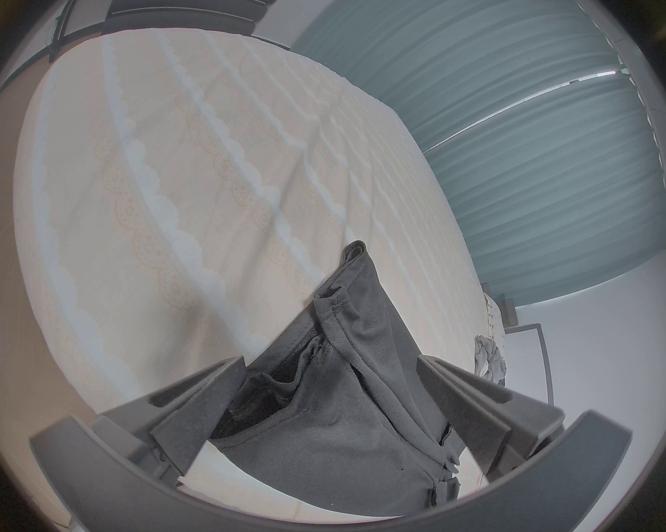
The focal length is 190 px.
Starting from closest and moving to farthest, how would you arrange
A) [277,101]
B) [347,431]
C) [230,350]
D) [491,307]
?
[230,350], [347,431], [277,101], [491,307]

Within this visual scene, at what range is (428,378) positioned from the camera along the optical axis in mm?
77

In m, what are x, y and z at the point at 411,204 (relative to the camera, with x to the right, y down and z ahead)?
(0.188, -0.147, 0.417)

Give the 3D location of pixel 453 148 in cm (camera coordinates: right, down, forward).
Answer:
(93.8, -91.9, 116.2)

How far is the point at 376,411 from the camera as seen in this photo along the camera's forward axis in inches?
5.81

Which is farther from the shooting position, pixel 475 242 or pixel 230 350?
pixel 475 242

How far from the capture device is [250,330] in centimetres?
11.3

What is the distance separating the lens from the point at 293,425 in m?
0.098

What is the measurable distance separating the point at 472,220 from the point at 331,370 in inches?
70.37

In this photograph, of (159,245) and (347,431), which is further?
(347,431)

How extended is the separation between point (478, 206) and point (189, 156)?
1.814m

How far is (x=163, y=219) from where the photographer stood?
0.089 meters

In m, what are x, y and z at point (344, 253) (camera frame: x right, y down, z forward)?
(0.012, -0.013, 0.195)

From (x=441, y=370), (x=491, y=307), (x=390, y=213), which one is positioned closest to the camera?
(x=441, y=370)

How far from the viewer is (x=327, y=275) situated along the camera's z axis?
17.4 cm

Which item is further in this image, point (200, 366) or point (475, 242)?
point (475, 242)

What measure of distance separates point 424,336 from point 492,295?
2051 mm

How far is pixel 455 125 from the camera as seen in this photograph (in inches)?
42.01

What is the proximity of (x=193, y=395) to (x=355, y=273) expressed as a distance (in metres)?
0.159

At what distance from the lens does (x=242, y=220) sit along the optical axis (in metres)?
0.127

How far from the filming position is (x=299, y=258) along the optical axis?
15.7 centimetres

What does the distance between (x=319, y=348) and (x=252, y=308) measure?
58mm

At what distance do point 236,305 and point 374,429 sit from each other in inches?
6.42
